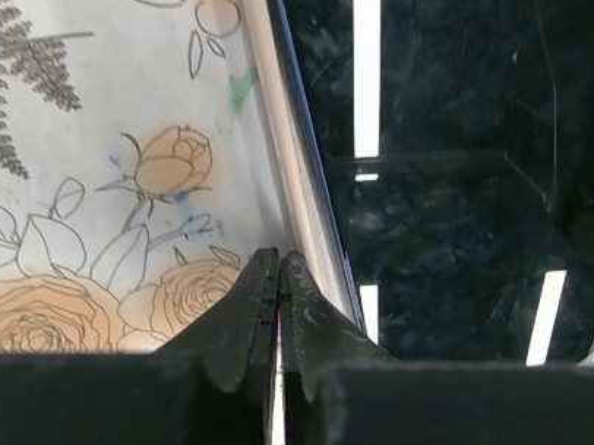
the spot at [509, 110] depth (from camera) (mm) = 132
nearer to lens (the spot at [293, 68] / the spot at [521, 160]) = spot at [293, 68]
the spot at [291, 177] depth (mm) = 132
